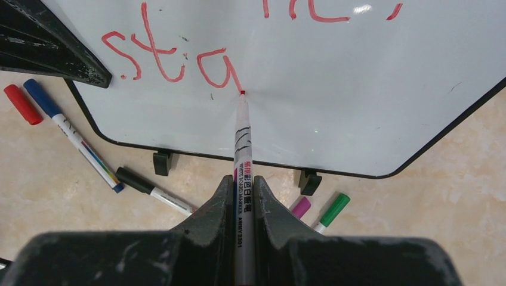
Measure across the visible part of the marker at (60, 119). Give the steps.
Physical span ≈ 14.3 cm
Edge pixels: (26, 80), (121, 190)
Span in the image = √((121 − 26)² + (190 − 80)²) = 145 px
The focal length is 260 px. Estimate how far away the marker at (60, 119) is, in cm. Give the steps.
Depth = focal length × physical span ÷ span in the image = 260 × 14.3 ÷ 145 = 25.6 cm
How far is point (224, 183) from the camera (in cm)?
12.0
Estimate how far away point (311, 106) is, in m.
0.198
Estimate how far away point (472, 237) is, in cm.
30.7
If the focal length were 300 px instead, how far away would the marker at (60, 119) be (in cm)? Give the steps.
Depth = focal length × physical span ÷ span in the image = 300 × 14.3 ÷ 145 = 29.6 cm
